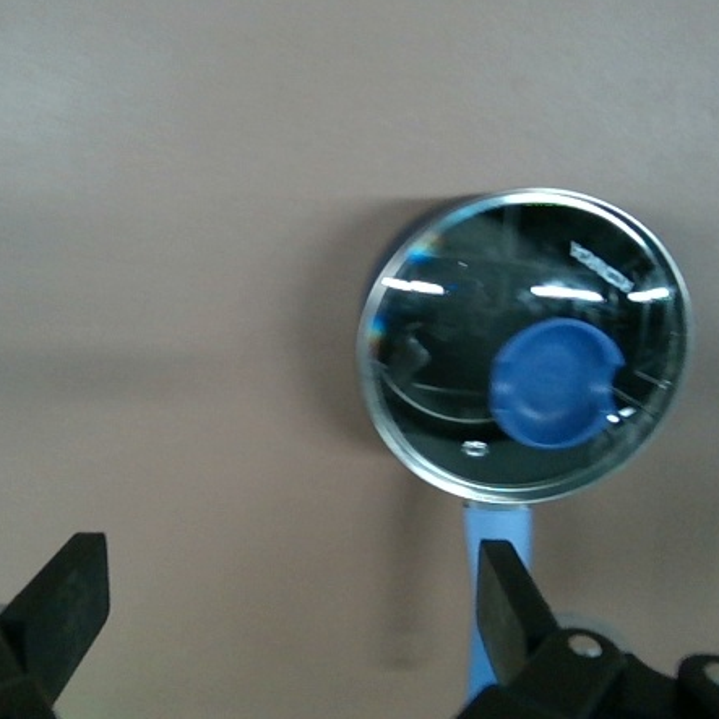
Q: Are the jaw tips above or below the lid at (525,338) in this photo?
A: Below
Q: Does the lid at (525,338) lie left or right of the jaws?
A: Right
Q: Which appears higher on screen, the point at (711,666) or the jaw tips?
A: The jaw tips
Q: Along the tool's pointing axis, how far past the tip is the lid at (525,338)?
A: 4.6 in
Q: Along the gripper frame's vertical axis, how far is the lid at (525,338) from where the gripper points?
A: Up by 2.0 in
